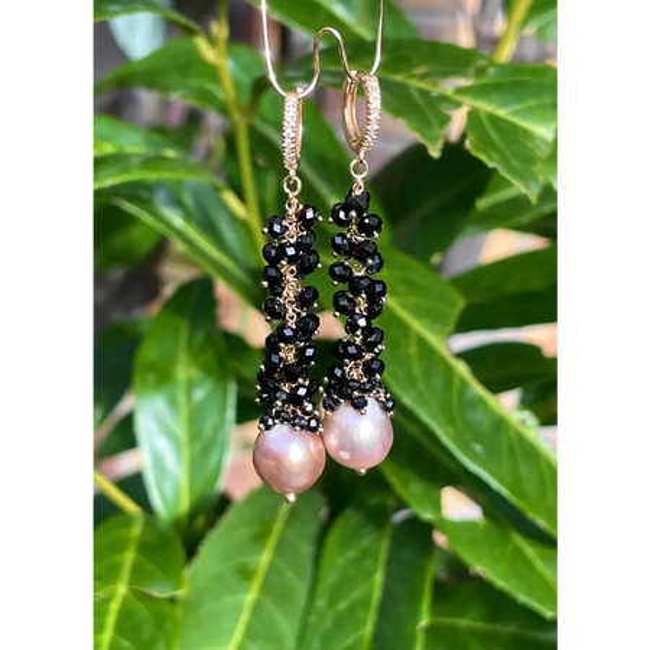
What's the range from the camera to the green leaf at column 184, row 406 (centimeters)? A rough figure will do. The green leaf at column 184, row 406 sits about 23 centimeters away.
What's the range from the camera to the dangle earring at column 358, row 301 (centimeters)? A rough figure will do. The dangle earring at column 358, row 301 sits about 18 centimeters away.
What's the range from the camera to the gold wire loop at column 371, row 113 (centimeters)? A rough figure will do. The gold wire loop at column 371, row 113 sits about 17 centimeters away.
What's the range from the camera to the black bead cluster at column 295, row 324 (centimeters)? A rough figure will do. The black bead cluster at column 295, row 324 sits about 18 centimeters away.
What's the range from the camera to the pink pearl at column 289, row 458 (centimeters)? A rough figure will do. The pink pearl at column 289, row 458 sits about 18 centimeters away.
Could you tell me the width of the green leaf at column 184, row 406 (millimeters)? Around 21 millimeters across.
